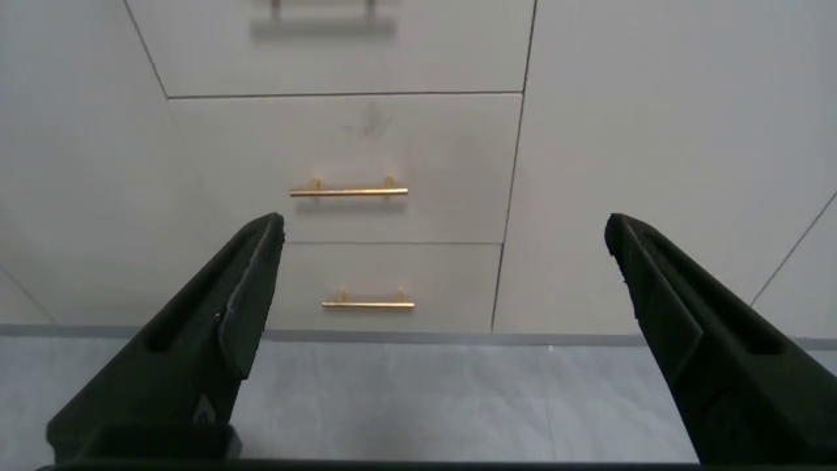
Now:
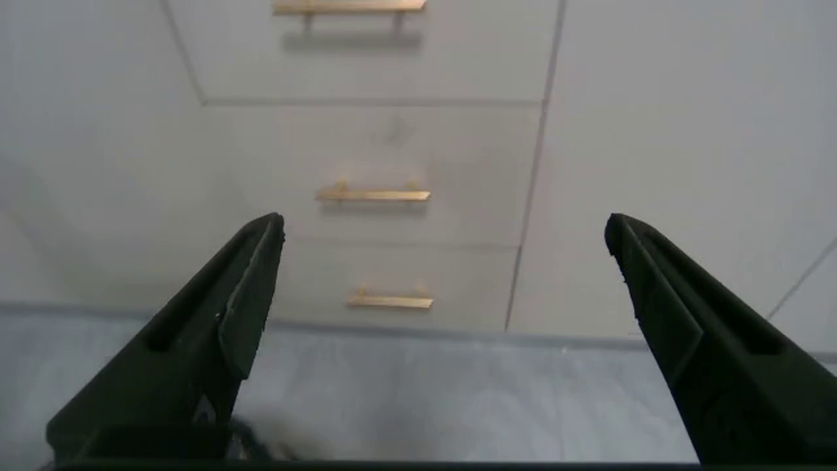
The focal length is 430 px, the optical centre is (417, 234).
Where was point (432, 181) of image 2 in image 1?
[411, 176]
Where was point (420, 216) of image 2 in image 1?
[399, 213]
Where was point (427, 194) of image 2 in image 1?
[405, 189]
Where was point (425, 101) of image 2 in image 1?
[401, 92]
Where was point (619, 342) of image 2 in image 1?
[606, 338]
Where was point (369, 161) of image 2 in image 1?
[345, 157]
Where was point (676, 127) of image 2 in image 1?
[655, 113]
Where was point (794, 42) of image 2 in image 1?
[767, 24]
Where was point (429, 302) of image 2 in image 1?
[412, 303]
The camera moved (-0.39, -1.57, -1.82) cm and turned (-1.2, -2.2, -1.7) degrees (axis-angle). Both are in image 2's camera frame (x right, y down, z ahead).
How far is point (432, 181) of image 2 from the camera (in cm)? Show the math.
Match in image 1: (411, 176)
Lens distortion: small
Corrected for the turn = (411, 176) rotated by (1.2, 2.2, 1.7) degrees = (429, 167)
Disparity in y = 167 - 181 = -14 px
Pixels from centre = 167 - 234 = -67 px
Depth = (focal length × move down - pixels from centre × move ahead) / disparity = (430 × (-1.57) - (-67) × (-1.82)) / (-14) = (-675.1 - 121.94) / (-14) = -797.04 / (-14) = 56.9 cm
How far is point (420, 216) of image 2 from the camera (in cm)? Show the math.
Match in image 1: (399, 213)
Lens distortion: small
Corrected for the turn = (399, 213) rotated by (1.2, 2.2, 1.7) degrees = (416, 204)
Disparity in y = 204 - 216 = -12 px
Pixels from centre = 204 - 234 = -30 px
Depth = (focal length × move down - pixels from centre × move ahead) / disparity = (430 × (-1.57) - (-30) × (-1.82)) / (-12) = (-675.1 - 54.6) / (-12) = -729.7 / (-12) = 60.8 cm
